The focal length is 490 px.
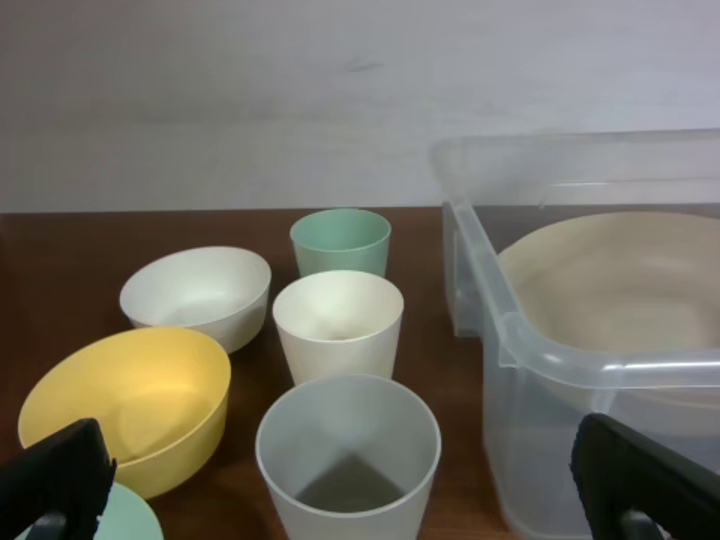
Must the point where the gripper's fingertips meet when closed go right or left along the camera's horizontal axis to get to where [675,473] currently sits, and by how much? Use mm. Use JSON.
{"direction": "right", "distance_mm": 49}

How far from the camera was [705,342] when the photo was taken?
1.142ft

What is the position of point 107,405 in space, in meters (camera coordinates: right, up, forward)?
(-0.171, -0.092, 0.323)

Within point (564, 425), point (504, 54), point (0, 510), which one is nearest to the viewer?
point (0, 510)

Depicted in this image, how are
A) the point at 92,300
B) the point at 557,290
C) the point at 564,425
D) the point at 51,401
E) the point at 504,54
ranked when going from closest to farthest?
the point at 564,425 → the point at 51,401 → the point at 557,290 → the point at 92,300 → the point at 504,54

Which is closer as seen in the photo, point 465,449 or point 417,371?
point 465,449

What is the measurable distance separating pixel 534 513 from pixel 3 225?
71.0 centimetres

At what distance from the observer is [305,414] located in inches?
9.28

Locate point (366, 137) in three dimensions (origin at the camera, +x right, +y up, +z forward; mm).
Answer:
(8, 161, 591)

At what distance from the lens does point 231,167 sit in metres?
0.619

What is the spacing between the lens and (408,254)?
0.518 m

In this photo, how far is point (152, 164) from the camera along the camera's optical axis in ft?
2.041

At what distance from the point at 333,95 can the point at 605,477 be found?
54.7 centimetres

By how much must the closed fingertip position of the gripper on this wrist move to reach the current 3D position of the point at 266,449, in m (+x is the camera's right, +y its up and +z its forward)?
(-0.037, -0.044, 0.114)

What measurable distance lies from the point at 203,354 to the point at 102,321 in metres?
0.164

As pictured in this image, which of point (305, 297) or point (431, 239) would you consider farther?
point (431, 239)

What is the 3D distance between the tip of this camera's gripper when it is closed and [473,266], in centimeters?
16.6

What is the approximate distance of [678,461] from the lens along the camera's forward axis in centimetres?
7.3

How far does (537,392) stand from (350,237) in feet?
0.748

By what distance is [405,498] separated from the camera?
181 millimetres

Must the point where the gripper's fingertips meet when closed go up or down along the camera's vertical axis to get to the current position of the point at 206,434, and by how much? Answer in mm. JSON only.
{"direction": "down", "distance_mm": 57}

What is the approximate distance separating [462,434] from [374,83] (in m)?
0.409

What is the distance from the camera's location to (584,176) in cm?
40.1

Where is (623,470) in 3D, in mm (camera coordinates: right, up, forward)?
(43, -33, 80)

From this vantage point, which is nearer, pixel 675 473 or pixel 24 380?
pixel 675 473

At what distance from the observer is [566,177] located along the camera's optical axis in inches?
15.79

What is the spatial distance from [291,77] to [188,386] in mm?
383
